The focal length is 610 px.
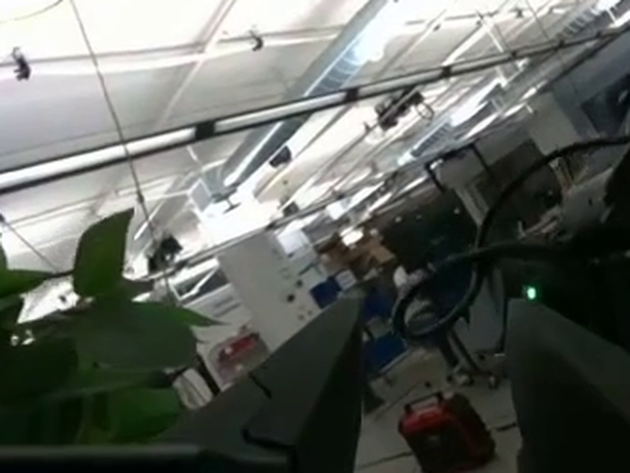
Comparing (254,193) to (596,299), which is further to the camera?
(254,193)

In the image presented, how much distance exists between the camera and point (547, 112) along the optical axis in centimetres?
489.8

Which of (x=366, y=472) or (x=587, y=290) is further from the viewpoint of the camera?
(x=366, y=472)

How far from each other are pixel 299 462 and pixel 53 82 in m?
3.75

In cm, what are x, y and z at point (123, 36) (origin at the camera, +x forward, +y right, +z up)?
(341.0, -102.7, 108.6)

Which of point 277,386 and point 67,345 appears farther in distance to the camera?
point 67,345

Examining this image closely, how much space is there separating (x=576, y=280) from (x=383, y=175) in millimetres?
4806

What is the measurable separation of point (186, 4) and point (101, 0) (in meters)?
0.49

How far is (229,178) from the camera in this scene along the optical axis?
17.050 ft

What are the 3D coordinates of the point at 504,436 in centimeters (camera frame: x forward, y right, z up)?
(336.3, 106.2, -111.7)

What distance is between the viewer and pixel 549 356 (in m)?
0.08

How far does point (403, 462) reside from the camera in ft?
13.02

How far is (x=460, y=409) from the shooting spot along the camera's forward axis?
331.5cm

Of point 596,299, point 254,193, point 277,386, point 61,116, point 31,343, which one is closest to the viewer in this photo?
point 277,386

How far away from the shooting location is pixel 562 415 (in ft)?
0.26

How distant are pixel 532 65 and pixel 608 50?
62.7 centimetres

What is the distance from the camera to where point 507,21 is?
5.00 m

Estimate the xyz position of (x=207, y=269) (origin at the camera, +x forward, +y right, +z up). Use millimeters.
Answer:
(5461, -916, -283)

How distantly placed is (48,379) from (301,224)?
16.941 ft

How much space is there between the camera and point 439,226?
4.66 meters

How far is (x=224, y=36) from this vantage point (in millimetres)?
3854

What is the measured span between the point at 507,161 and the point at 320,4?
200.8cm

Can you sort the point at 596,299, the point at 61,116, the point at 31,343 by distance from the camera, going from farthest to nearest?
the point at 61,116 → the point at 596,299 → the point at 31,343
